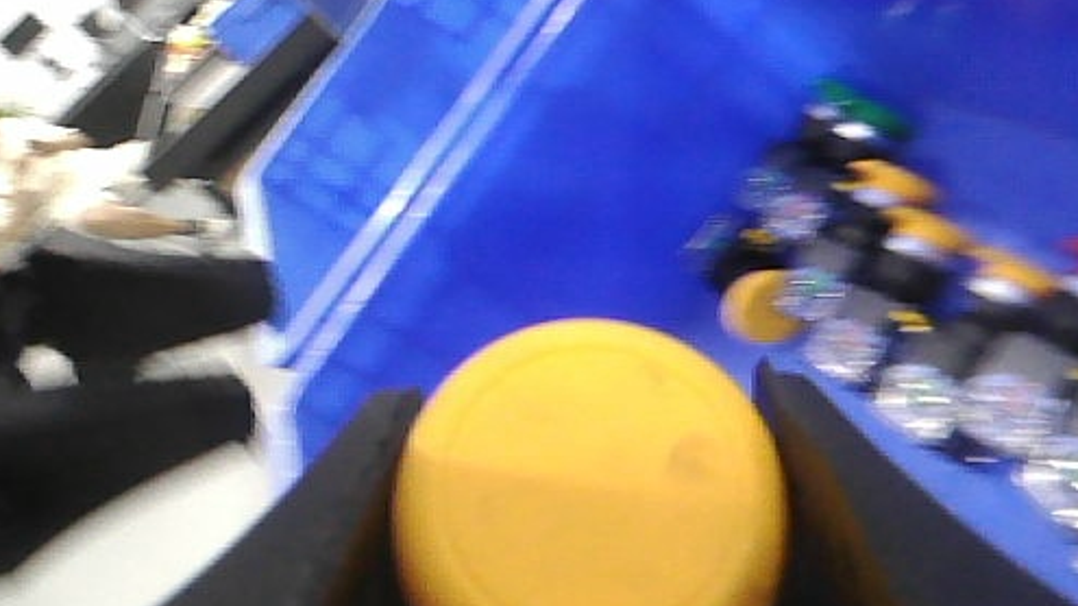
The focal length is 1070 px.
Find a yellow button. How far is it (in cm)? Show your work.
Pixel: (591, 515)
Endpoints: (395, 517), (785, 517)
Span in pixels = 785 - 395 = 390 px
True span ~ 3.5 cm
Distance from the camera = focal length * true span / span in pixels = 1070 * 3.5 / 390 = 9.6 cm
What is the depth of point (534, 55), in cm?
51.8
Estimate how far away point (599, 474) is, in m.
0.101
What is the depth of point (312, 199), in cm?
96.7
